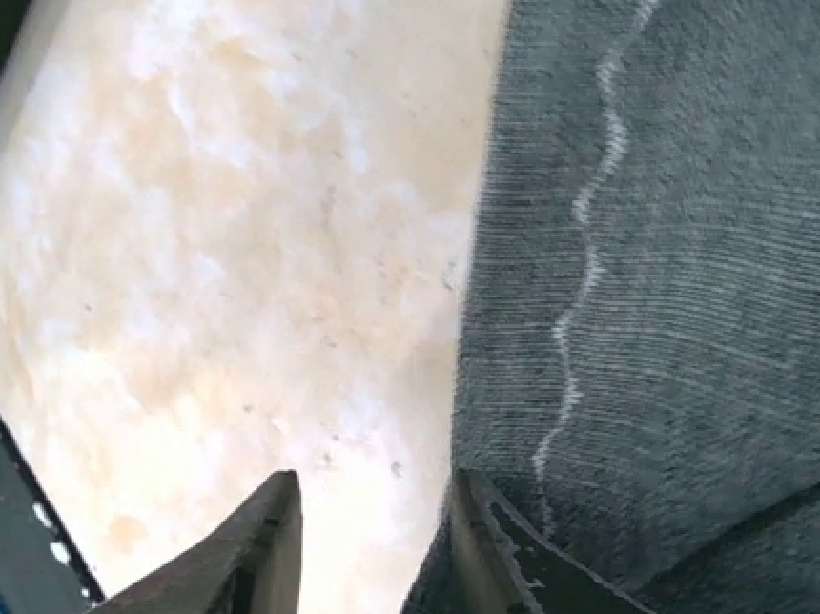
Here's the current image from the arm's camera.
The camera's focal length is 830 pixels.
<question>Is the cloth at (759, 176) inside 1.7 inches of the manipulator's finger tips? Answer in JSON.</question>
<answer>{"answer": false}</answer>
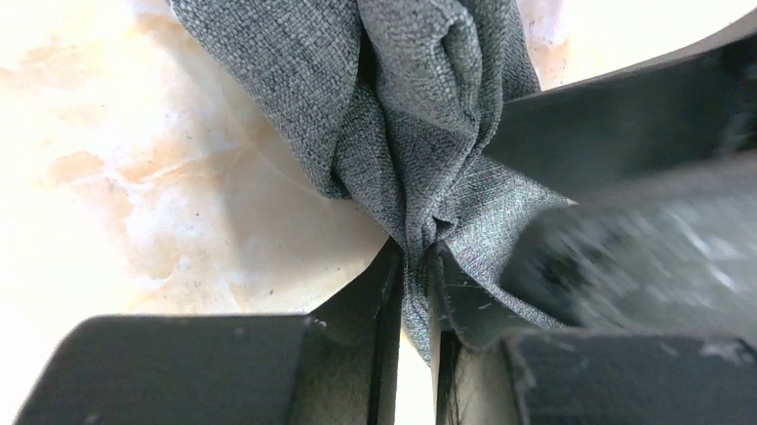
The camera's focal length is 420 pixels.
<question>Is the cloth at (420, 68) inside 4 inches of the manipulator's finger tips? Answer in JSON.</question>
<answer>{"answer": true}</answer>
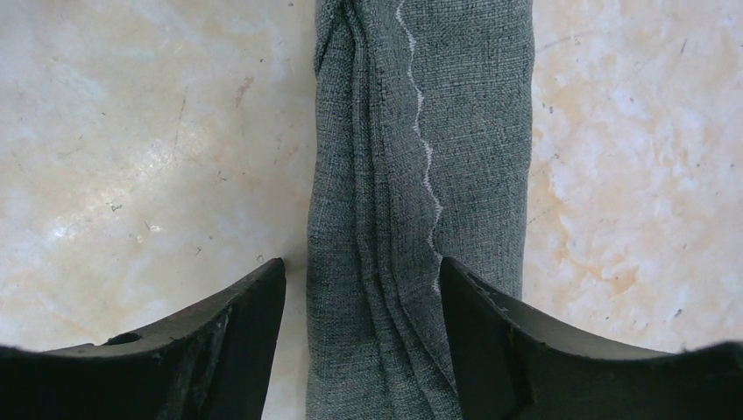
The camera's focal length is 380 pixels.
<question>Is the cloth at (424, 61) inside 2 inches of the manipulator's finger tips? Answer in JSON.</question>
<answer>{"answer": false}</answer>
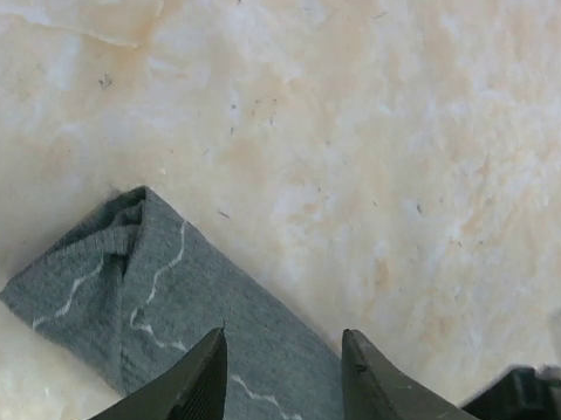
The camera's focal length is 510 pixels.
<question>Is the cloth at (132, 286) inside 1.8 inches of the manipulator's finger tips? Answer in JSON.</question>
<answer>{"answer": false}</answer>
